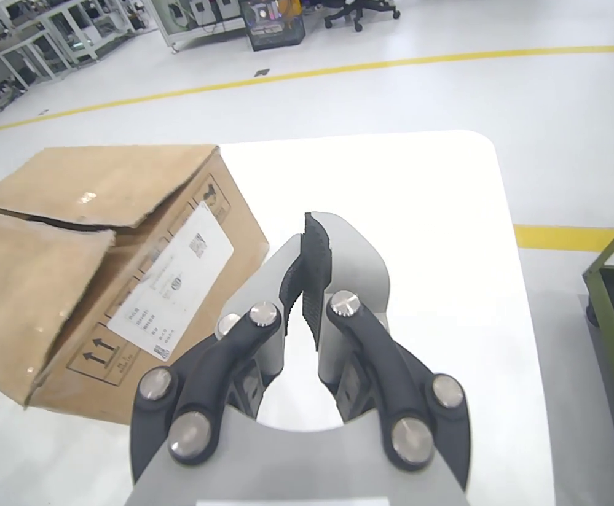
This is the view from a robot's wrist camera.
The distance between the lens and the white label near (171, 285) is 25.8 centimetres.
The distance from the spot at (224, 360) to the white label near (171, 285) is 20.9 centimetres.
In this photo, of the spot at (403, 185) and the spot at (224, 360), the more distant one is the spot at (403, 185).
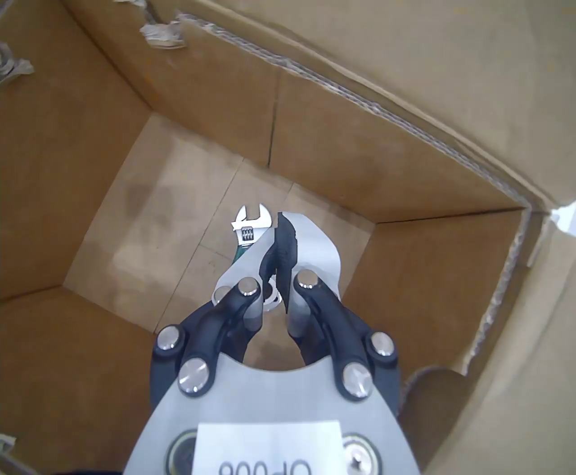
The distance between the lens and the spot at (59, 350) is 16.0 centimetres.
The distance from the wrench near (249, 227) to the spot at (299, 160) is 9.5 centimetres.
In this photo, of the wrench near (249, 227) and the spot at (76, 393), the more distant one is the wrench near (249, 227).
